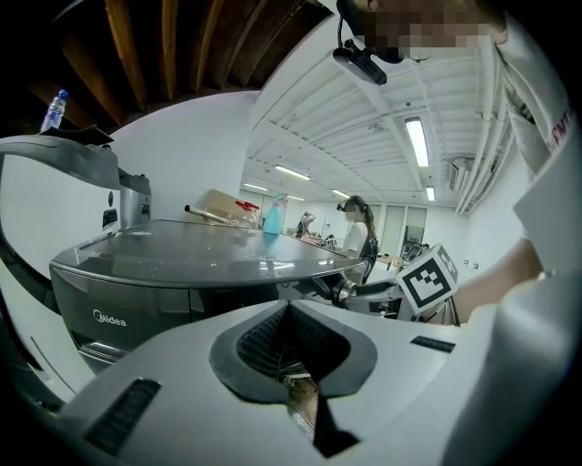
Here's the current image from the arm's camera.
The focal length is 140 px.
Query: If you measured from the camera, how much farther would the point at (314, 116) be than the point at (260, 289), in cm? No need to be exact. Format: JSON
Result: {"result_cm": 162}
Query: Give me the range from the camera to the point at (305, 150). (Unit: cm) No need to be exact. Format: JSON
Result: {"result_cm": 273}
Query: Which is nearer in depth, the point at (297, 133) or the point at (412, 181)? Format: JSON
Result: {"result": "point at (297, 133)"}
Query: Which is closer to the camera if you compare the point at (161, 255) and the point at (213, 129)? Format: JSON
Result: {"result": "point at (161, 255)"}
